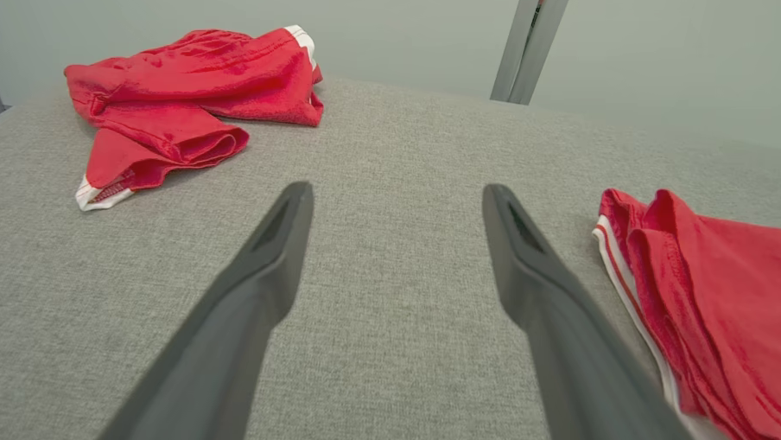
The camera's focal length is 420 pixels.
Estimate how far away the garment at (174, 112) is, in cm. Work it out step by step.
True span ≈ 16.8 cm
Edges: (96, 134), (320, 72)
Span in the image = √((320 - 96)² + (134 - 72)²) = 232 px
Distance from the camera = focal length × true span / span in the image = 420 × 16.8 / 232 = 30.4 cm
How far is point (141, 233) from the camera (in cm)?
23.0
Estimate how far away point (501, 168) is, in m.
0.328
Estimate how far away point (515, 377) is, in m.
0.192
